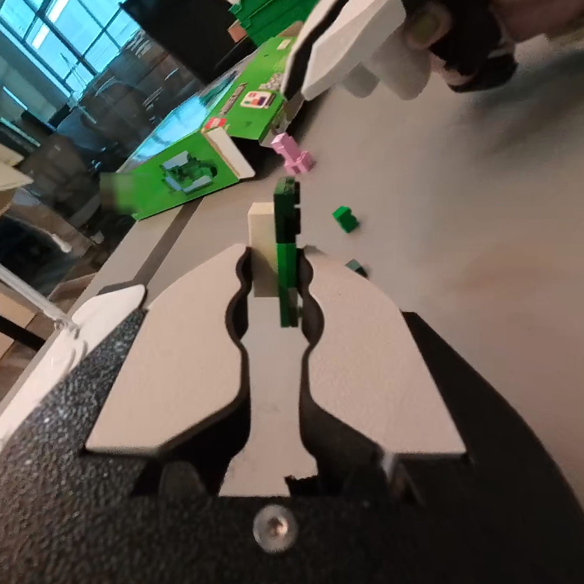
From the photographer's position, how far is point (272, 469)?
0.177m

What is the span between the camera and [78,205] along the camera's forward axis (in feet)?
9.457

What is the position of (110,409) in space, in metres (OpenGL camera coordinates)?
(-0.035, -0.022, -0.068)

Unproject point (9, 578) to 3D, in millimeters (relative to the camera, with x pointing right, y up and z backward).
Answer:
(-37, -37, -47)

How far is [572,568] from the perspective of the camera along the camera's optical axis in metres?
0.053

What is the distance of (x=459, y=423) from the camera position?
0.071 meters

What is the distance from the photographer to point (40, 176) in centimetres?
290.2

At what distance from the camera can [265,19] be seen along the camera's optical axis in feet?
1.919

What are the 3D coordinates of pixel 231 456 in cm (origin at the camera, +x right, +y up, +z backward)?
(-1.3, -3.4, -7.7)

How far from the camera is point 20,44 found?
454.6 centimetres

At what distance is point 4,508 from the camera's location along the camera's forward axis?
0.176 feet

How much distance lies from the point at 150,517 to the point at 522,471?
2.32 inches

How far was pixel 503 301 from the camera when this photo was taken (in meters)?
0.164

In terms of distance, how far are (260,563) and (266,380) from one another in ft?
0.548
